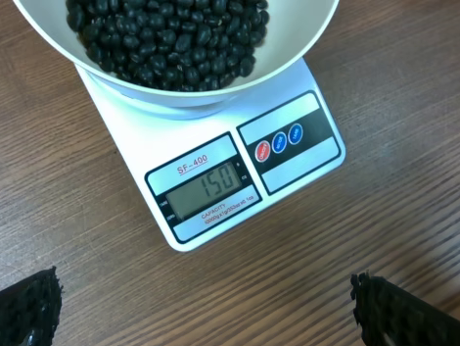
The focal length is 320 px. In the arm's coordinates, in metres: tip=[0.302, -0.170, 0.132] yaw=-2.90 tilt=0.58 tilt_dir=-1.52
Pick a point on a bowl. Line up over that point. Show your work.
Bowl: at (299, 16)
Where the gripper would land: (190, 246)
Offset right in the image ≈ 0.058 m
Offset up in the image ≈ 0.138 m
Image right, in the arm's axes = (cos(yaw), sin(yaw)) = (cos(-2.90), sin(-2.90)) = (-0.971, -0.239)
Image up, in the arm's axes = (-sin(yaw), cos(yaw)) = (0.239, -0.971)
Move = offset right × image right + offset up × image up = 0.058 × (-0.971, -0.239) + 0.138 × (0.239, -0.971) = (-0.023, -0.148) m
Goal = tip + move = (0.302, -0.170) + (-0.023, -0.148) = (0.279, -0.318) m
Length of the move = √((-0.023)² + (-0.148)²) = 0.150 m
Already lined up (within 0.02 m)? 0.150 ≥ 0.02, so no
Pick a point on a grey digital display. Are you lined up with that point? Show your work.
Grey digital display: at (217, 182)
Where the gripper would land: (190, 246)
Offset right in the image ≈ 0.017 m
Offset up in the image ≈ 0.044 m
Image right, in the arm's axes = (cos(yaw), sin(yaw)) = (cos(-2.90), sin(-2.90)) = (-0.971, -0.239)
Image up, in the arm's axes = (-sin(yaw), cos(yaw)) = (0.239, -0.971)
Move = offset right × image right + offset up × image up = 0.017 × (-0.971, -0.239) + 0.044 × (0.239, -0.971) = (-0.006, -0.047) m
Goal = tip + move = (0.302, -0.170) + (-0.006, -0.047) = (0.296, -0.217) m
Length of the move = √((-0.006)² + (-0.047)²) = 0.047 m
Lined up (within 0.02 m)? 0.047 ≥ 0.02, so no
